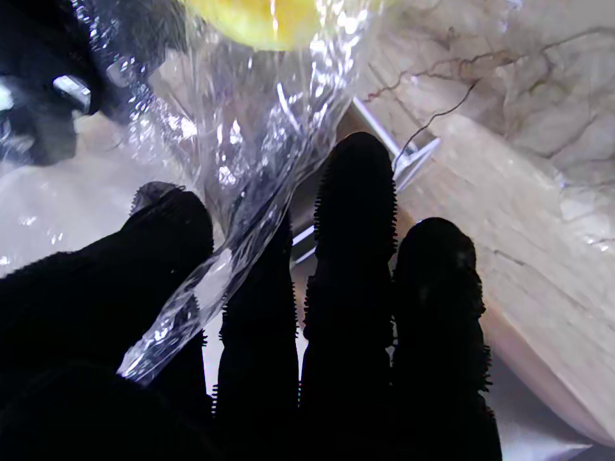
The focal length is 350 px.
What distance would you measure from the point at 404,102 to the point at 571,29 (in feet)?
0.53

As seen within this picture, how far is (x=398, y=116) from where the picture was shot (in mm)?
320

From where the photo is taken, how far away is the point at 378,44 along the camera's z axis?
0.26 metres

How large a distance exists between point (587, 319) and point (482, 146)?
0.14 m

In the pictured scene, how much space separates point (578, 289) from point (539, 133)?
0.420 feet

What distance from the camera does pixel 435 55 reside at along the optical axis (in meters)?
0.21

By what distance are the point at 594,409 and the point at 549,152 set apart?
1.060 ft

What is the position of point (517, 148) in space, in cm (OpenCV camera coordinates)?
(11.1, -4.4, 20.3)

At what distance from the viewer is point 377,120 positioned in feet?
1.20

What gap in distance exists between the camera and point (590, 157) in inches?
6.27

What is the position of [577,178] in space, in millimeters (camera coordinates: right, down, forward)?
(120, -23, 173)

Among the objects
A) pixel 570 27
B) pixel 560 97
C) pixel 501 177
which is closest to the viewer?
pixel 570 27

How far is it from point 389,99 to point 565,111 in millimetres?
171

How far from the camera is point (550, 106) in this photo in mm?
162

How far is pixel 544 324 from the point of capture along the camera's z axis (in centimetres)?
33.8

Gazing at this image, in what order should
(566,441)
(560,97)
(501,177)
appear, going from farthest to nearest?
(566,441) > (501,177) > (560,97)

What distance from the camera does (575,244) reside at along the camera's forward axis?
21.6 cm

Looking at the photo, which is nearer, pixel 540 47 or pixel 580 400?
pixel 540 47

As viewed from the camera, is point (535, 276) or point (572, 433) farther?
point (572, 433)

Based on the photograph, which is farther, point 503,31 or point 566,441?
point 566,441

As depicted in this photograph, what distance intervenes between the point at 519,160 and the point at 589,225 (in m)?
0.05

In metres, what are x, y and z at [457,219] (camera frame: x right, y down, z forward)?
(0.143, -0.010, 0.360)

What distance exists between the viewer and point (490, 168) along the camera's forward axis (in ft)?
0.80
